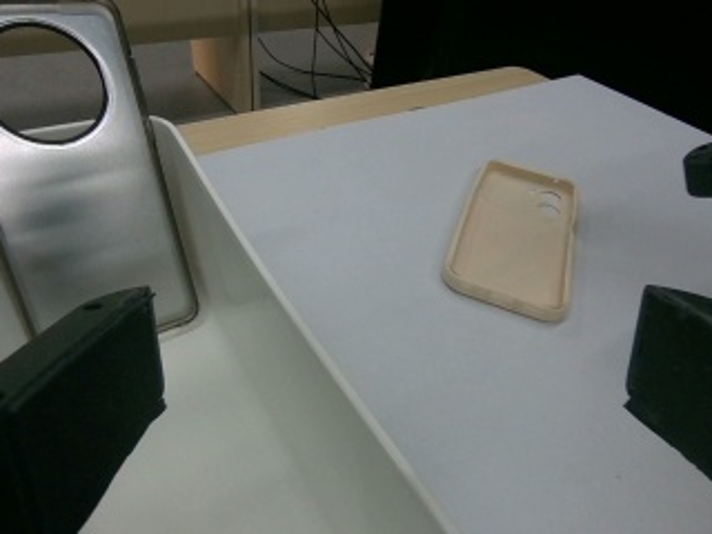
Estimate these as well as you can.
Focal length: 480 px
> In terms of depth, which comes first from the camera: the spot at pixel [328, 81] or the spot at pixel [72, 450]? Format: JSON
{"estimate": "spot at pixel [72, 450]"}
> how far away is the spot at pixel [56, 174] from the camera in this shot
Answer in meters. Format: JSON
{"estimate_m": 0.227}
> What depth does the camera see the spot at pixel [270, 123] at? Answer in meters. Format: JSON
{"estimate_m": 0.503}
> The spot at pixel [270, 479] or the spot at pixel [101, 277]: which one is farther away from the camera? Format: JSON
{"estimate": "spot at pixel [101, 277]"}
> If I'm looking through this camera, how far away is the spot at pixel [12, 132]? Answer in meters. Format: JSON
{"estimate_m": 0.216}
> How far is the spot at pixel [56, 174] from the spot at pixel [270, 123]? Answer in meters. Format: JSON
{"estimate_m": 0.300}
